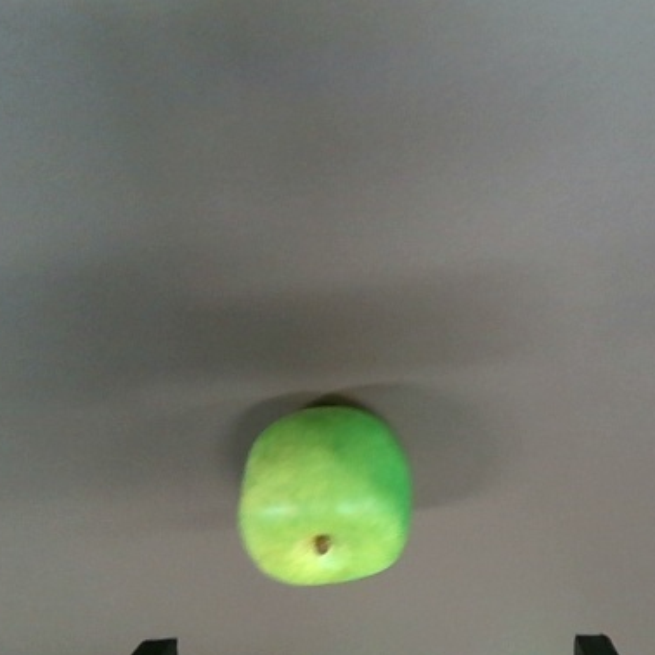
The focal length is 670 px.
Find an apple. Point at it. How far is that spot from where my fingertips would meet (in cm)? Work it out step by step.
Where the fingertips would meet: pixel (377, 648), depth ≈ 16.4 cm
Apple: pixel (326, 472), depth ≈ 27.6 cm
Ahead = object depth − fingertip depth = 27.6 − 16.4 = 11.2 cm
Right of the fingertips ≈ -2.8 cm
Down from the fingertips ≈ -3.2 cm
Total distance = √(ahead² + right² + down²) = √(11.2² + (-2.8)² + (-3.2)²) = 12.0 cm
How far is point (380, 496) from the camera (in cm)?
28.1
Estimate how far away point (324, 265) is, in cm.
28.1
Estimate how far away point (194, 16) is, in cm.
22.7
